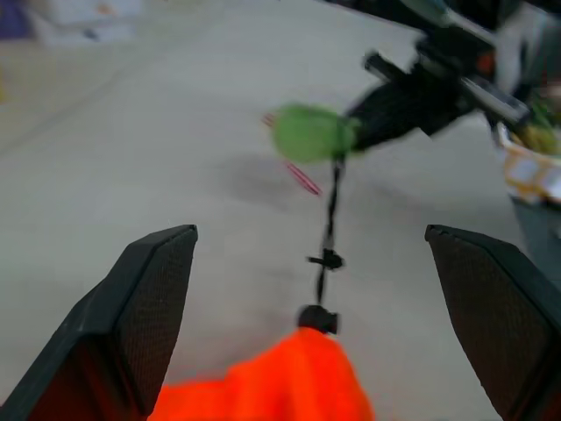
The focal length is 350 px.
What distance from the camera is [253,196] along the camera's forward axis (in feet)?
0.84

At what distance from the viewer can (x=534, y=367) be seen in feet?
0.20

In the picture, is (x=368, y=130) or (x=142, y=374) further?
(x=368, y=130)

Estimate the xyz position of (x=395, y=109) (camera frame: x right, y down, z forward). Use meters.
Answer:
(0.075, -0.067, 0.224)

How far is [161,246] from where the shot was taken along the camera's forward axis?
0.08 m

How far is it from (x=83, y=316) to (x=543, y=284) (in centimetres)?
8.4

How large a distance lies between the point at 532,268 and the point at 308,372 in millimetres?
104

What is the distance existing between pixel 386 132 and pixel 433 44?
0.06 m

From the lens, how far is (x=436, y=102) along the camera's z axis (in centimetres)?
22.3

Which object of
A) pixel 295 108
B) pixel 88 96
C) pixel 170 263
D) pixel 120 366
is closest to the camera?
pixel 120 366

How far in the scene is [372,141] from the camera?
0.741 feet

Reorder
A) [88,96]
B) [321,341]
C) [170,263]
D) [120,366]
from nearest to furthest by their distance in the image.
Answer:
[120,366] → [170,263] → [321,341] → [88,96]

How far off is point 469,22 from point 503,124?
2.68 inches

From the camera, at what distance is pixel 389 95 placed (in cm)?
23.0

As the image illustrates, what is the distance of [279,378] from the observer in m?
0.15

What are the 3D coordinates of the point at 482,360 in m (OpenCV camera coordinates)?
(0.044, 0.033, 0.075)

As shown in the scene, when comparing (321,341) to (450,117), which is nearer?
(321,341)

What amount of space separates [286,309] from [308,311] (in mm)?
13

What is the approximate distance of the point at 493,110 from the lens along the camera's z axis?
20.3 cm

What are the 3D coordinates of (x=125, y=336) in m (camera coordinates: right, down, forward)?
(-0.027, 0.022, 0.061)

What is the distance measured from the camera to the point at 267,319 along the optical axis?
0.610 ft

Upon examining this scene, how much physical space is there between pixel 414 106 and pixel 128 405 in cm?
22.2
